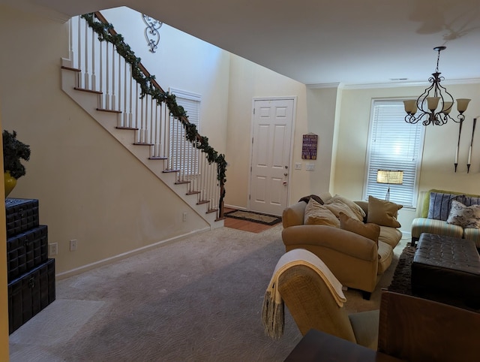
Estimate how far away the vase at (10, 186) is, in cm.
236.1
